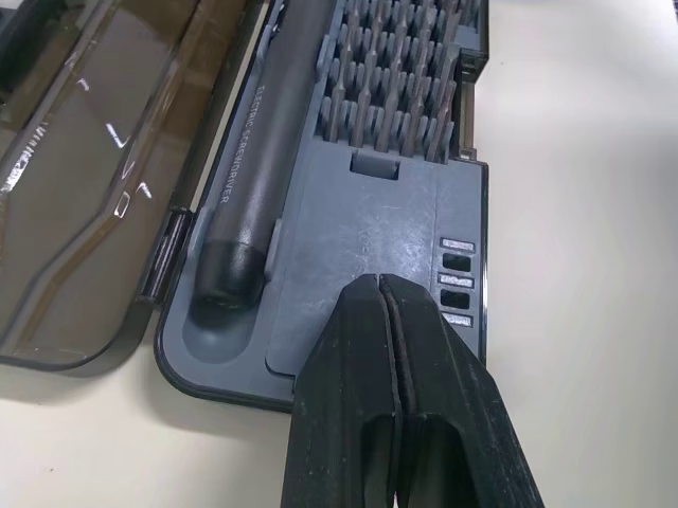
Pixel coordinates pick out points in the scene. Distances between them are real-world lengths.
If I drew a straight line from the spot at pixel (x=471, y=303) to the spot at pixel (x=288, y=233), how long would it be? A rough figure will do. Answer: roughly 5 cm
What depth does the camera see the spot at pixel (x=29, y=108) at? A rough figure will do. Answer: roughly 12 cm
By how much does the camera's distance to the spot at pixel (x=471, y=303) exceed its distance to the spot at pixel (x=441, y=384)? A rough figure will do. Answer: roughly 5 cm
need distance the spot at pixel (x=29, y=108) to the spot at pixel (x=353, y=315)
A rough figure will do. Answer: roughly 12 cm
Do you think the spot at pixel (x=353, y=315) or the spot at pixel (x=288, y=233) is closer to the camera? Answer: the spot at pixel (x=353, y=315)
